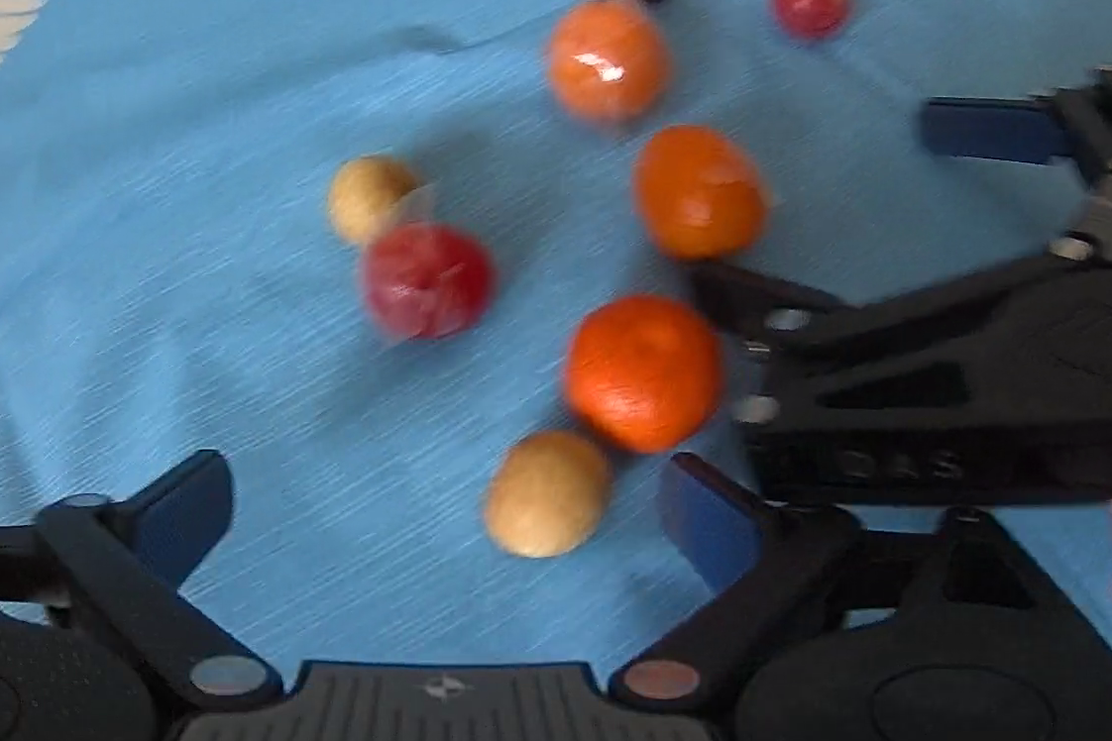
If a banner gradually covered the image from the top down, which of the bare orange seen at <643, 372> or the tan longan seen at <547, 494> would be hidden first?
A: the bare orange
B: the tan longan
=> A
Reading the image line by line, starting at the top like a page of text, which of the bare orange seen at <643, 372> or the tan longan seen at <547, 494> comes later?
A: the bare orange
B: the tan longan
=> B
